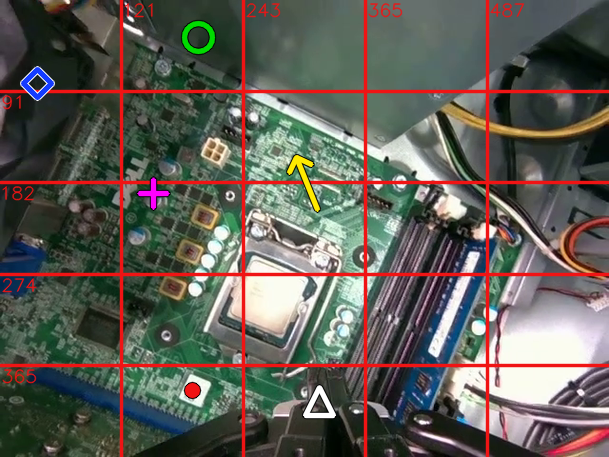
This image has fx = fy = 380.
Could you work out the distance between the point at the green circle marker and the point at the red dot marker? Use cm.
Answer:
16.8 centimetres
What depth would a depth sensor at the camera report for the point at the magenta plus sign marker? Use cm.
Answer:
17.8 centimetres
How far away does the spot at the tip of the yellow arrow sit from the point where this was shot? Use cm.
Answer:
19.4 centimetres
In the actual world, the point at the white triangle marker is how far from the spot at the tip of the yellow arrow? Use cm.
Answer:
11.9 centimetres
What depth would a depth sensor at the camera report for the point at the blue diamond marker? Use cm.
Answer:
11.8 centimetres
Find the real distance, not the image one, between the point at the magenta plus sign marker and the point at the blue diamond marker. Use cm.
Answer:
6.8 centimetres
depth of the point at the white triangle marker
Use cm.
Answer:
11.9 centimetres
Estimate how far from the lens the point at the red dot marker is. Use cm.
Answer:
18.5 centimetres
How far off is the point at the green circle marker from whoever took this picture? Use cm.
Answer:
17.0 centimetres
